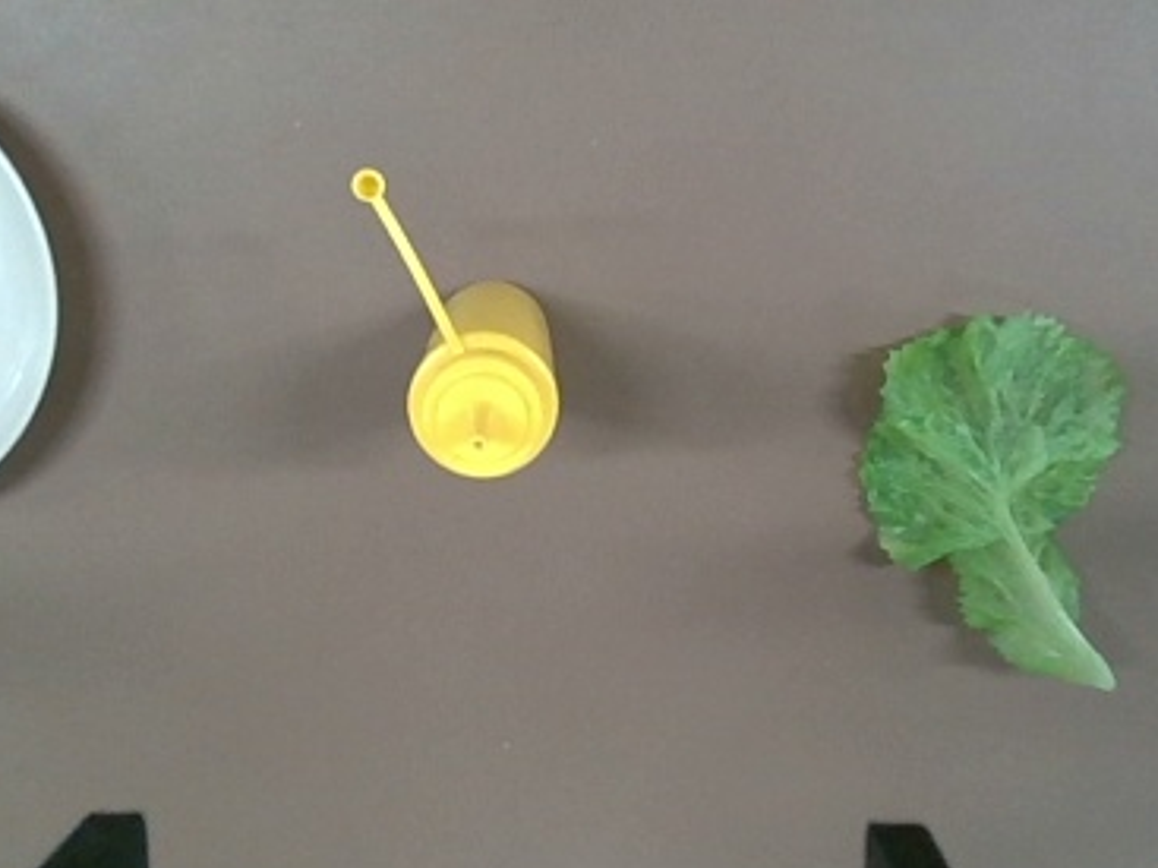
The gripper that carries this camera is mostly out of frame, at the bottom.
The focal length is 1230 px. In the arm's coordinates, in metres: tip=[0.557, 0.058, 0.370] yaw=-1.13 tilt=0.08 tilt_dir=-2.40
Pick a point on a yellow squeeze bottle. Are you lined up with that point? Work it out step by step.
Yellow squeeze bottle: pixel (481, 399)
Spot straight below the gripper: (539, 459)
Error right in the picture ≈ -0.017 m
Error up in the picture ≈ 0.022 m
Picture right, in the arm's axes = (cos(yaw), sin(yaw)) = (cos(-1.13), sin(-1.13)) = (0.427, -0.904)
Picture up, in the arm's axes = (-sin(yaw), cos(yaw)) = (0.904, 0.427)
Move = error right * picture right + error up * picture up = -0.017 * (0.427, -0.904) + 0.022 * (0.904, 0.427) = (0.013, 0.025) m
Target = tip + move = (0.557, 0.058) + (0.013, 0.025) = (0.570, 0.083) m
Distance to move = sqrt(0.013^2 + 0.025^2) = 0.028 m
Lined up (within 0.02 m)? 0.028 >= 0.02, so no
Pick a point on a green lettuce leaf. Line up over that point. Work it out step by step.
Green lettuce leaf: pixel (1001, 418)
Spot straight below the gripper: (539, 459)
Error right in the picture ≈ 0.194 m
Error up in the picture ≈ -0.015 m (as if seen from straight overhead; perspective puts the point's pixel above the landing spot)
Picture right, in the arm's axes = (cos(yaw), sin(yaw)) = (cos(-1.13), sin(-1.13)) = (0.427, -0.904)
Picture up, in the arm's axes = (-sin(yaw), cos(yaw)) = (0.904, 0.427)
Move = error right * picture right + error up * picture up = 0.194 * (0.427, -0.904) + (-0.015) * (0.904, 0.427) = (0.069, -0.182) m
Target = tip + move = (0.557, 0.058) + (0.069, -0.182) = (0.626, -0.124) m
Distance to move = sqrt(0.069^2 + (-0.182)^2) = 0.195 m
Lined up before moving (within 0.02 m)? 0.195 >= 0.02, so no
